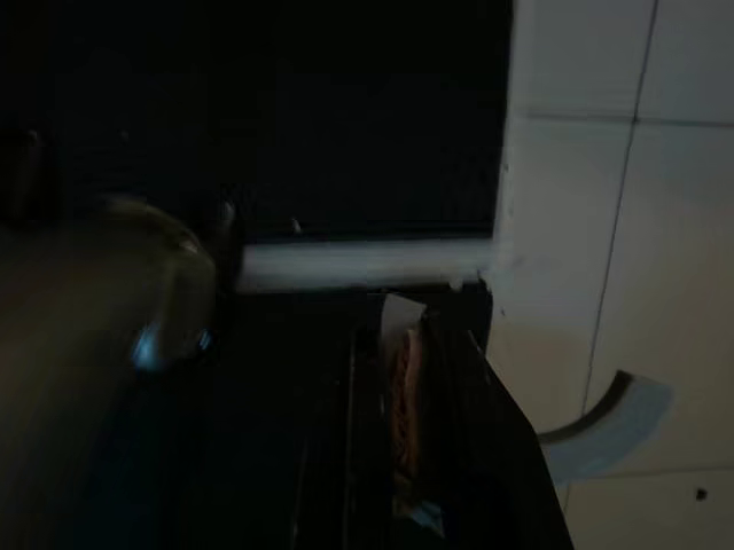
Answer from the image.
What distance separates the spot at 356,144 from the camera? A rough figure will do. 51 cm.
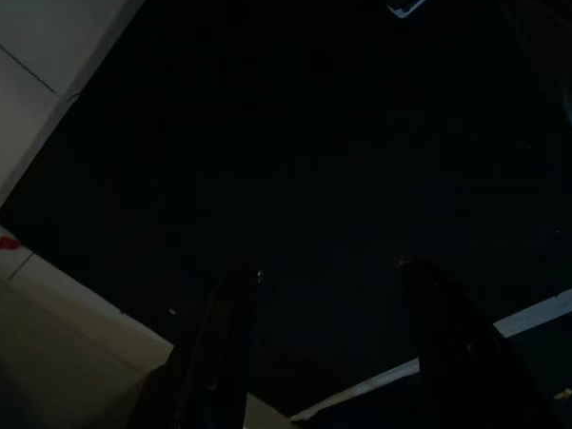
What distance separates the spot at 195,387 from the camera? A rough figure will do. 6 cm.
